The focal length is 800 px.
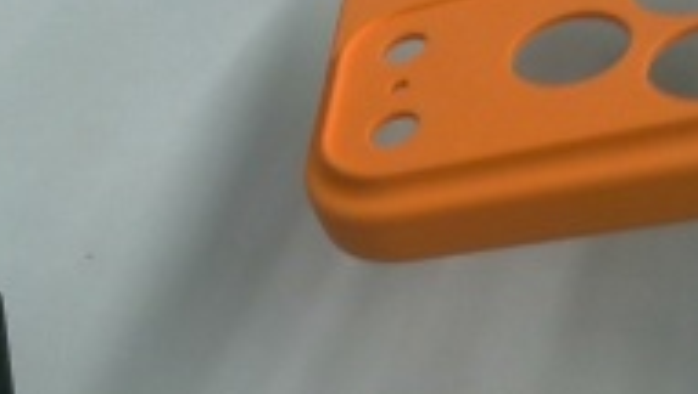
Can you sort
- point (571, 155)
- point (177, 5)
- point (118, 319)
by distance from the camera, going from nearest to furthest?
point (571, 155) → point (118, 319) → point (177, 5)

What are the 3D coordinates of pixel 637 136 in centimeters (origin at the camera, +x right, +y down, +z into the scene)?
(3.6, -0.7, 10.1)

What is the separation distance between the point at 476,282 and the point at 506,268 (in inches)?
0.42

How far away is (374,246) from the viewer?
112 millimetres

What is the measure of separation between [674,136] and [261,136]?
15.8 centimetres

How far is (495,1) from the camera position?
0.130 metres

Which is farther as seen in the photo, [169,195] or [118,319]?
[169,195]

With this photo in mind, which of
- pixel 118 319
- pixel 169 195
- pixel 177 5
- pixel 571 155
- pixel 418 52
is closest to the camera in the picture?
pixel 571 155

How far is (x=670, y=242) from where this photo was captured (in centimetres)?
23.4

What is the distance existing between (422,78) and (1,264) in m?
0.135

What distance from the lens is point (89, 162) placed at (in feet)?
0.751

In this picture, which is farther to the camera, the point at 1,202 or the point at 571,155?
the point at 1,202

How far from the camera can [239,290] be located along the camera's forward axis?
20.7 cm

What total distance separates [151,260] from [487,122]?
12.5 centimetres

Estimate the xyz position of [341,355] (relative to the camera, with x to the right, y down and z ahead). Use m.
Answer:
(-0.002, 0.040, 0.198)

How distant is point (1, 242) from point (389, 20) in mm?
130

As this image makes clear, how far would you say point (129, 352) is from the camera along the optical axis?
191mm

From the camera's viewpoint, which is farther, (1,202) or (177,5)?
(177,5)

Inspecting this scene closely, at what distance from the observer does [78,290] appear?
201mm

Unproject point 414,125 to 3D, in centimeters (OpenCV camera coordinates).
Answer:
(0.9, -1.0, 11.5)

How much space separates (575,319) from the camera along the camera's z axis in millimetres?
213

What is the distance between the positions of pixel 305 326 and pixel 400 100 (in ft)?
0.320

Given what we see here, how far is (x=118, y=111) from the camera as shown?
243mm
